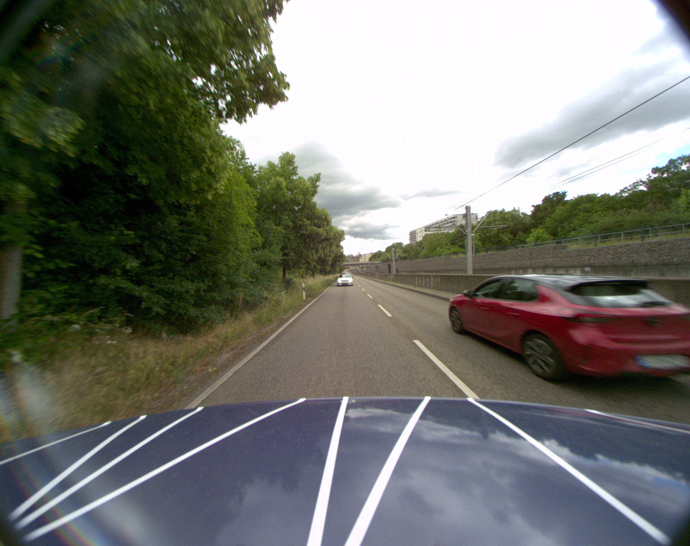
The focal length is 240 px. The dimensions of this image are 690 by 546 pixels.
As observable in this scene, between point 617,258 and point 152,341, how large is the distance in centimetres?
2137

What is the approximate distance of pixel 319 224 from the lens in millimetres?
17106

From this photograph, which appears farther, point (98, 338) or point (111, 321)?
point (111, 321)

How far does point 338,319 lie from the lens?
867 centimetres

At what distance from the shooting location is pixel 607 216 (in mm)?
31734

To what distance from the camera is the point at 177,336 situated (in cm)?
610

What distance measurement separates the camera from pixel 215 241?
20.8 feet

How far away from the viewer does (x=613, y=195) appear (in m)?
35.7

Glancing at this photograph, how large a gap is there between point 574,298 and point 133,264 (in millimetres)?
7591

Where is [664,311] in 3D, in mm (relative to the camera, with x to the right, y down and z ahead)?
(2827, 316, 2155)

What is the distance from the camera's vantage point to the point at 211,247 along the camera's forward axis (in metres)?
6.38

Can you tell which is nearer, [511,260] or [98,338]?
[98,338]

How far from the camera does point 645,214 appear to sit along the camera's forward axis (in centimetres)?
2722

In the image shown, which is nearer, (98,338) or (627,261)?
(98,338)

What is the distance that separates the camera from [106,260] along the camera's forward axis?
4.31m

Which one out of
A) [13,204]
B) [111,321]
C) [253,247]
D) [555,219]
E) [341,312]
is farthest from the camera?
[555,219]

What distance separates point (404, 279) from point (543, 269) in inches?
434

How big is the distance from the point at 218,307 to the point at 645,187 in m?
51.5

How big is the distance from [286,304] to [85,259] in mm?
8199

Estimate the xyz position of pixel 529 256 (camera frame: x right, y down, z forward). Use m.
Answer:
(15.36, -1.62, 20.32)

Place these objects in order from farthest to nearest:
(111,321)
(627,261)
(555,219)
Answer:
(555,219) > (627,261) > (111,321)

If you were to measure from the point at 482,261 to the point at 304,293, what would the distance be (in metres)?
21.3

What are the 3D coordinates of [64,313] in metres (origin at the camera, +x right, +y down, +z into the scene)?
(-4.69, 0.63, 4.04)
